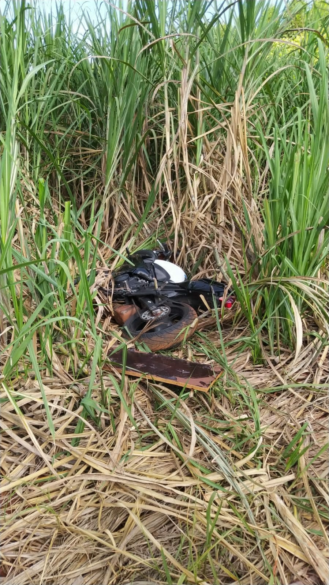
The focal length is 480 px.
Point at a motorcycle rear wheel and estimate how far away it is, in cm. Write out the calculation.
Pixel: (165, 328)
Edge pixels: (131, 335), (197, 321)
Span in the image = sqrt((197 - 131)^2 + (335 - 321)^2) = 67 px
Physical span: about 52.8 cm
Distance from the camera = focal length * physical span / span in the image = 480 * 52.8 / 67 = 378.3 cm
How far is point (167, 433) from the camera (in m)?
2.989
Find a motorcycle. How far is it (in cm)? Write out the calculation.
Pixel: (161, 298)
Edge pixels: (100, 287), (230, 307)
Span in the image = sqrt((230 - 100)^2 + (307 - 287)^2) = 132 px
Physical span: about 112.5 cm
Distance from the camera = focal length * physical span / span in the image = 480 * 112.5 / 132 = 409.1 cm
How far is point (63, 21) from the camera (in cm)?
553.6
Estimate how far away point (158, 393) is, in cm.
320.1
